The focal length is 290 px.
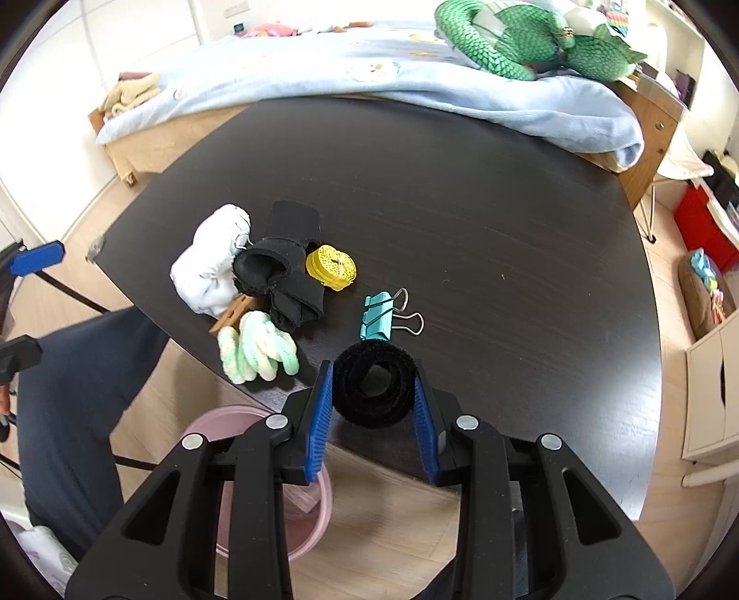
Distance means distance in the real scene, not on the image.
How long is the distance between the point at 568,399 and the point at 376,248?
6.08 inches

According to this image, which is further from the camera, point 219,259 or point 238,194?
point 238,194

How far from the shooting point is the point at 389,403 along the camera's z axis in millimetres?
107

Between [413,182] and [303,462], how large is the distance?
22.0 centimetres

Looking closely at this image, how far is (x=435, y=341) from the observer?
15.1cm

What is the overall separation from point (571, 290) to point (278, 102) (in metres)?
0.485

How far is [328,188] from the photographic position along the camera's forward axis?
22.6cm

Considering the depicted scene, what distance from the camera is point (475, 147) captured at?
0.845ft

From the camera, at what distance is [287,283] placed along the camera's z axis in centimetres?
13.5

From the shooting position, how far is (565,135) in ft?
0.809

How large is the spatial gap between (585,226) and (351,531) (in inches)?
21.80

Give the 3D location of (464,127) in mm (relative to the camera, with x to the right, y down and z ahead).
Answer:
(116, -208, 286)

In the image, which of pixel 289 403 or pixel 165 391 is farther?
pixel 165 391

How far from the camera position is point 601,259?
174mm

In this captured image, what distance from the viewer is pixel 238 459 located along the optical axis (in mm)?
60

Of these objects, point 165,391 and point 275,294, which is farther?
point 165,391

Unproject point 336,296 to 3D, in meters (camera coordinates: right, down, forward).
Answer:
(-0.019, -0.002, 0.169)

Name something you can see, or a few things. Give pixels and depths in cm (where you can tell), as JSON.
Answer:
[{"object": "black table", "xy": [462, 194], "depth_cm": 21.4}, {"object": "black velcro roll", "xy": [374, 393]}, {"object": "teal binder clip", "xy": [379, 314], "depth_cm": 15.0}, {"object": "yellow tape roll", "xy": [330, 268], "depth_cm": 15.4}, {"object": "green-white scrunchie", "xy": [254, 351], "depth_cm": 12.3}]
